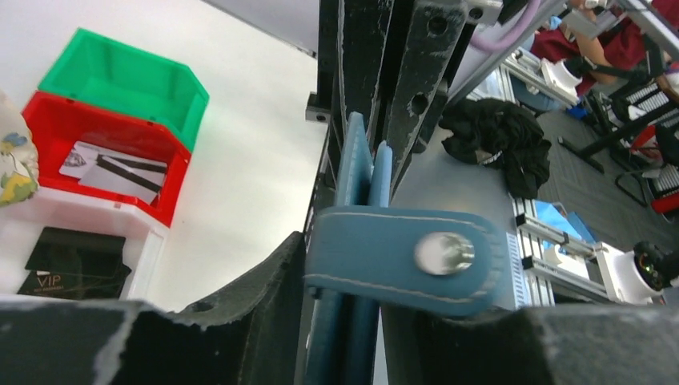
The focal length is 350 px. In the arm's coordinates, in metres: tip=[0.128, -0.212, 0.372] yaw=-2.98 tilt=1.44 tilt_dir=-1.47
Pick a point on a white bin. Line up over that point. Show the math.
White bin: at (60, 208)
Where the gripper would land: (226, 347)
Offset right in the image ≈ -0.206 m
Offset up in the image ≈ 0.125 m
Image right, in the arm's axes = (cos(yaw), sin(yaw)) = (cos(-2.98), sin(-2.98)) = (-0.987, -0.161)
Image up, in the arm's axes = (-sin(yaw), cos(yaw)) = (0.161, -0.987)
Move = offset right × image right + offset up × image up = -0.206 × (-0.987, -0.161) + 0.125 × (0.161, -0.987) = (0.223, -0.090) m
Goal = tip + move = (0.128, -0.212) + (0.223, -0.090) = (0.351, -0.302) m
Distance to move = √(0.223² + (-0.090)²) = 0.240 m
Lined up to begin with (within 0.02 m)? 0.240 ≥ 0.02, so no
